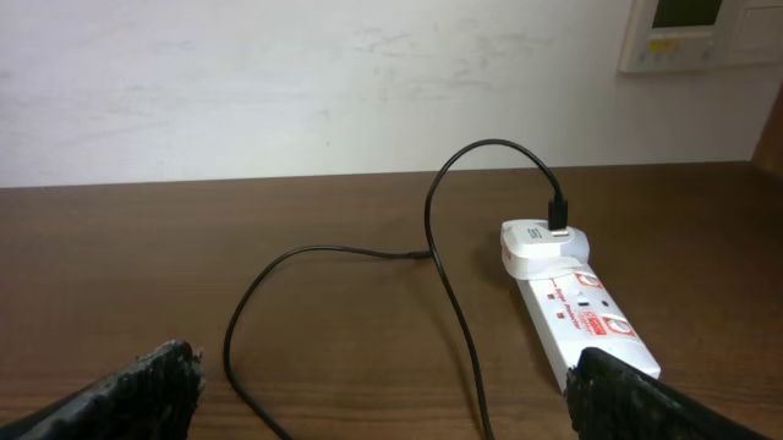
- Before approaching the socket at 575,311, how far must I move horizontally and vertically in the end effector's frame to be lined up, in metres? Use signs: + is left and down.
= [-0.145, 0.122]
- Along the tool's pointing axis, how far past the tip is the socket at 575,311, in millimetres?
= 180
